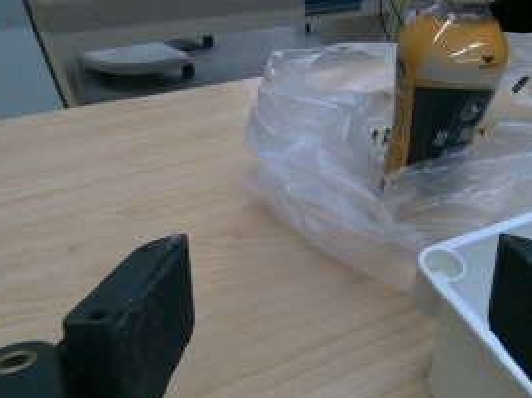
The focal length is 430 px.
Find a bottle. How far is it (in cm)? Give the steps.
Position in the image: (452, 50)
Edges: (397, 83), (490, 94)
Size in pixels = √((490 - 397)² + (94 - 83)²) = 94 px
Actual size ≈ 4.9 cm
Depth = focal length × actual size / size in pixels = 430 × 4.9 / 94 = 22.4 cm
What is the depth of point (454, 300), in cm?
16.1
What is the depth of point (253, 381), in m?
0.222
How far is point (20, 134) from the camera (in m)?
0.384
